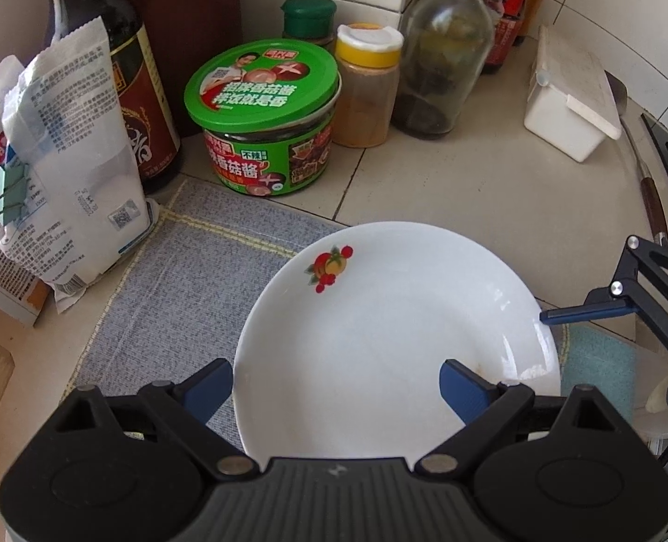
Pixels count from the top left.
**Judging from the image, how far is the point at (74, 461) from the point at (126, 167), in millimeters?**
approx 178 mm

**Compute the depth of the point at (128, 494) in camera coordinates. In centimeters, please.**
Maybe 4.5 cm.

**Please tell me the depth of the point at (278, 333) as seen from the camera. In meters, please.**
Its depth is about 0.173 m.

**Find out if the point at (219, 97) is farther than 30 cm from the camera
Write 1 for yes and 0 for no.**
0

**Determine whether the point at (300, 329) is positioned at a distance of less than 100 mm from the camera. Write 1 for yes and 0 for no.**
0

